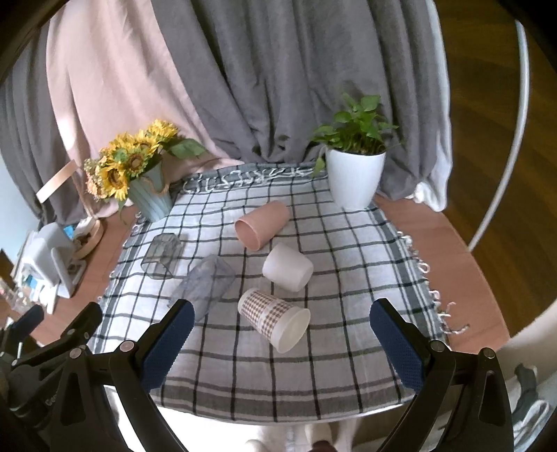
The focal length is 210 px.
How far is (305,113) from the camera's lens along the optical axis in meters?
0.478

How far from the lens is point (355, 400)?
22.0 centimetres

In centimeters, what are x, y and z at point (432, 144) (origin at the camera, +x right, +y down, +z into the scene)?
(36.2, -22.6, 38.4)

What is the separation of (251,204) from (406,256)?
1.301ft

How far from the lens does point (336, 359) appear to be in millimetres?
270

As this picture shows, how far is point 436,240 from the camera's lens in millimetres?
413

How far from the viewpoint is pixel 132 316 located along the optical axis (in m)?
0.339

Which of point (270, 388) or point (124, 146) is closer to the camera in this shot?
point (270, 388)

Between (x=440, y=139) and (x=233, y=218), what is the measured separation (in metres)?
0.577

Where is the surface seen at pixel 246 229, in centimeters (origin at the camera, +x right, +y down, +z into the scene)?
(-7.3, -1.9, 44.2)

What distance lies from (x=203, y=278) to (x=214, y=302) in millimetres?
46

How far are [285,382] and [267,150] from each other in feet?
1.866

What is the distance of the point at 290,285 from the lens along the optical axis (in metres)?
0.340

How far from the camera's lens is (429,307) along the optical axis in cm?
29.7

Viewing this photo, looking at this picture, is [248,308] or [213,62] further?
[213,62]

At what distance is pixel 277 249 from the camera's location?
34.7 centimetres

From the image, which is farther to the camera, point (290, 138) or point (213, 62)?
point (290, 138)

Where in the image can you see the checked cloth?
(313, 365)
